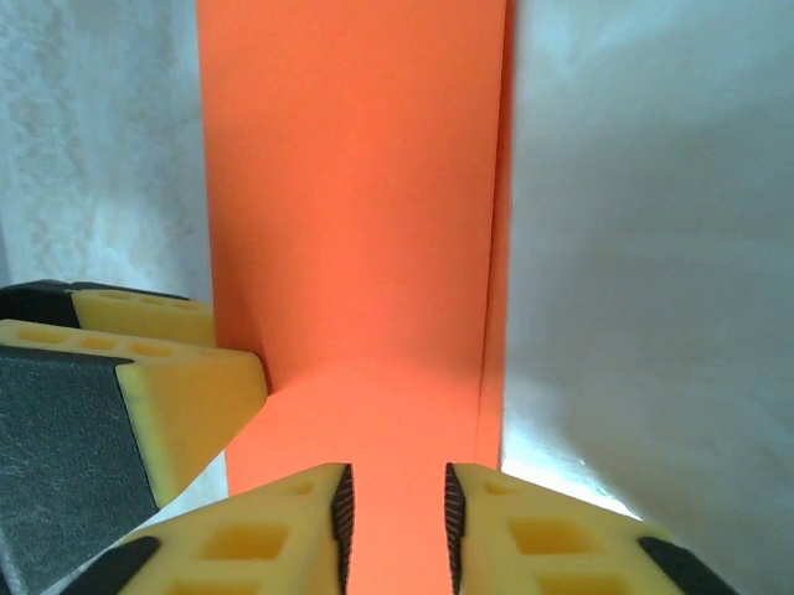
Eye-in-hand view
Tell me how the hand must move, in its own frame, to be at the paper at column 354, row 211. left by 1.1 cm, up by 4.0 cm and forward by 5.1 cm
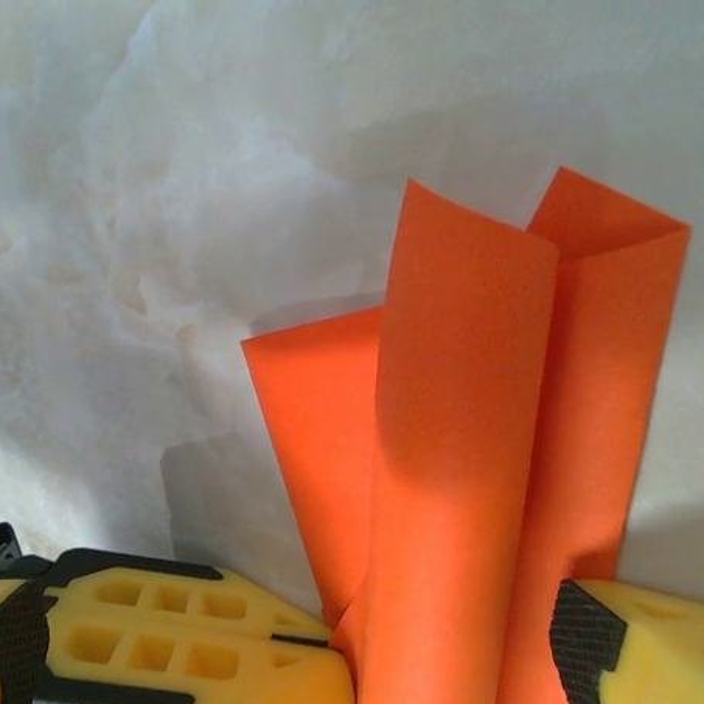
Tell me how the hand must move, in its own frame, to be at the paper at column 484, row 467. right by 2.5 cm, up by 2.6 cm and forward by 0.0 cm
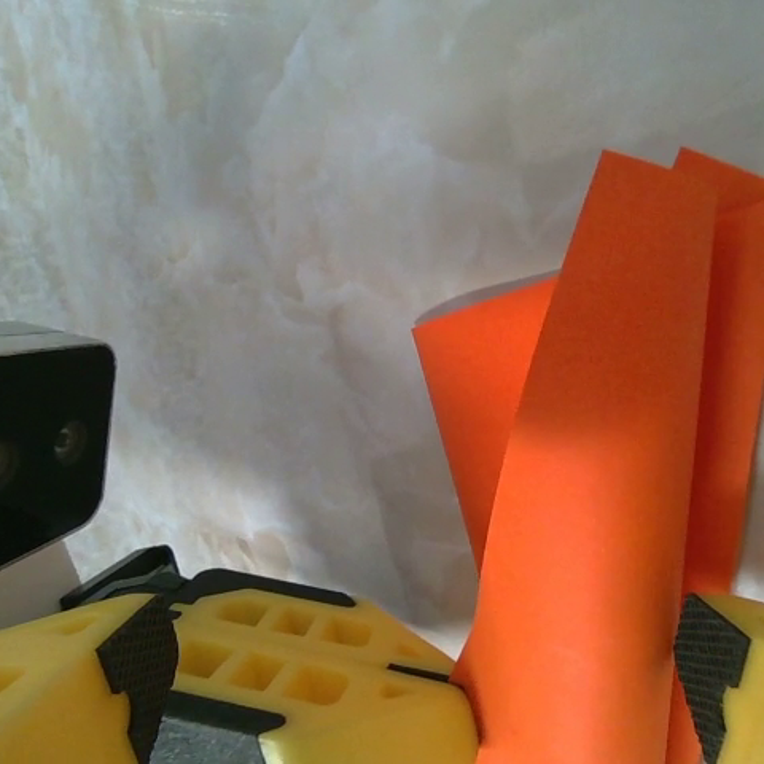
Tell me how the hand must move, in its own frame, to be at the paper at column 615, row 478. right by 2.6 cm, up by 2.4 cm and forward by 0.4 cm
